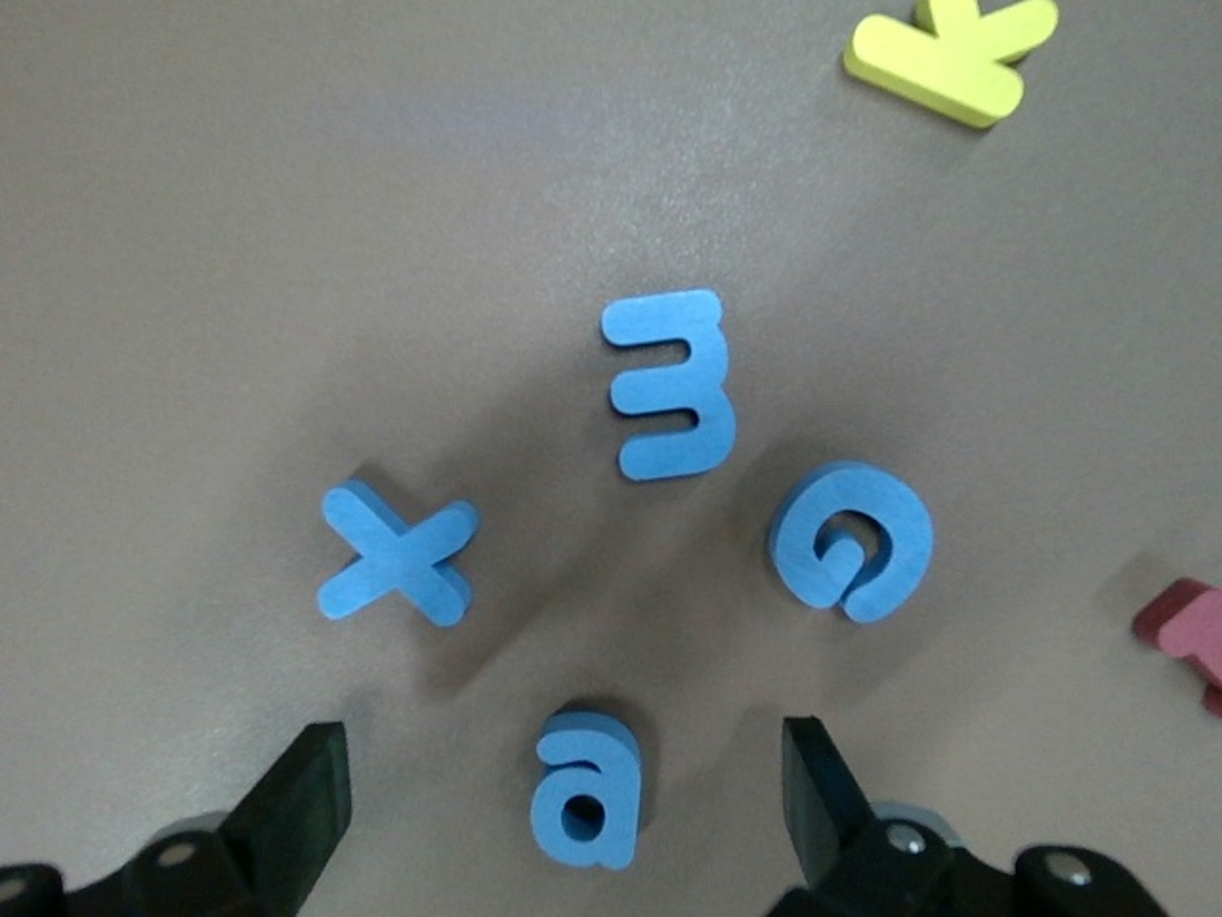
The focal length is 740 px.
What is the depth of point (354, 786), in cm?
16.9
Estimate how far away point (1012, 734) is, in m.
0.16
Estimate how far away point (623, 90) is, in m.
0.14
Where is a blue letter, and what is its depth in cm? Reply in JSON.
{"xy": [825, 572], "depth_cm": 15.1}
